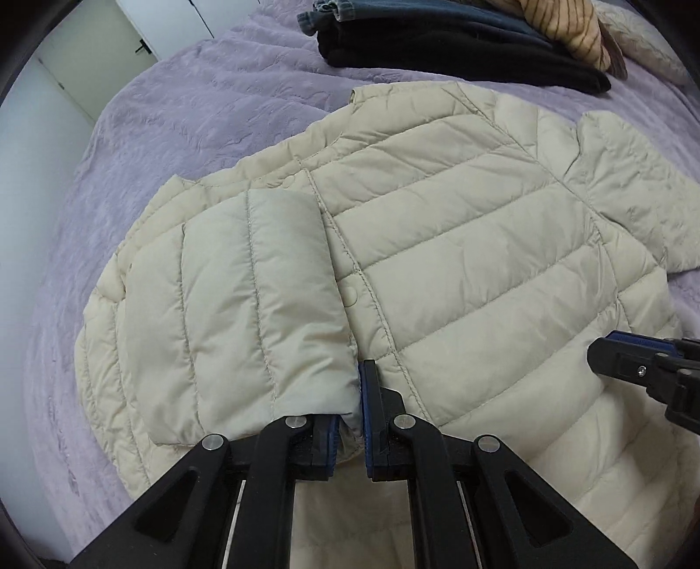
Which one is farther, camera-wise: the spot at 384,137 or the spot at 534,293? Reply in plain English.
=> It would be the spot at 384,137.
What's nearer the camera in this picture, the spot at 558,220 or the spot at 328,393? Reply in plain English.
=> The spot at 328,393 sits closer.
distance camera the spot at 480,239
Reply in plain English.
=> It's 5.3 inches away.
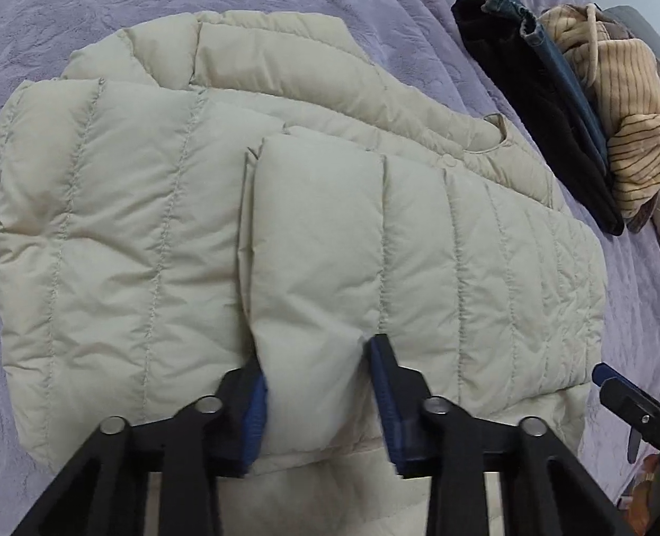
Which one is farther, camera-wise: the spot at 469,418 or the spot at 358,47? Reply in plain English.
=> It would be the spot at 358,47.
What's nearer the camera in this picture, the spot at 372,41 or the spot at 308,86? Reply in plain English.
=> The spot at 308,86 sits closer.
distance camera the spot at 91,378
Reply in plain English.
=> It's 3.5 inches away.
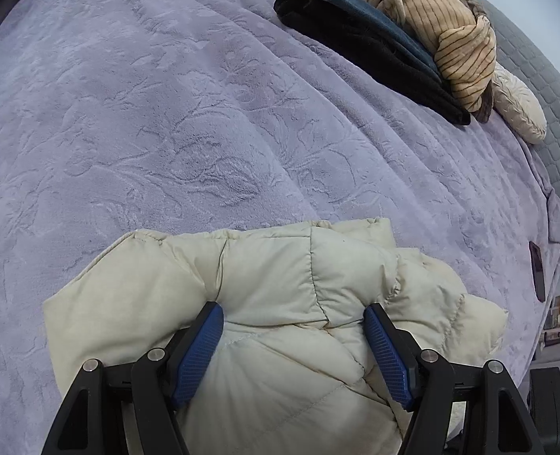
Which one is farther, camera-wise: the spot at 383,288 or the spot at 438,163? Reply in plain English.
=> It would be the spot at 438,163.
What's nearer the camera in this picture, the spot at 320,91 or the spot at 330,286? Reply in plain English.
=> The spot at 330,286 sits closer.
distance camera the spot at 293,80
Reply in plain English.
=> It's 8.1 inches away.
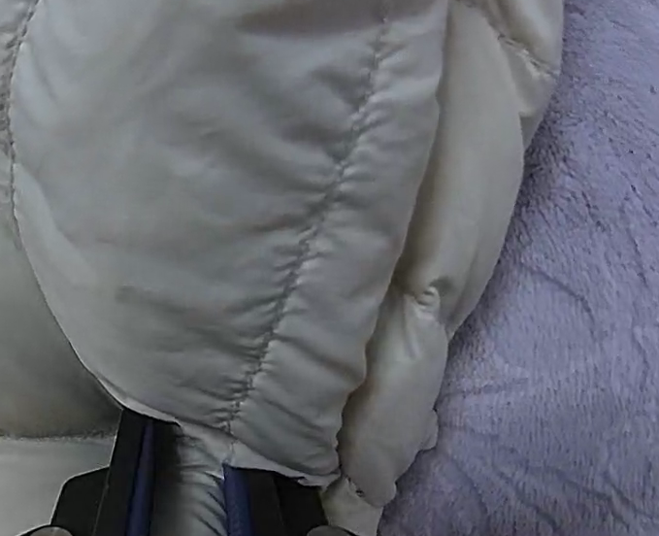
distance camera the spot at 408,334
Reply in plain English.
=> It's 3.9 inches away.
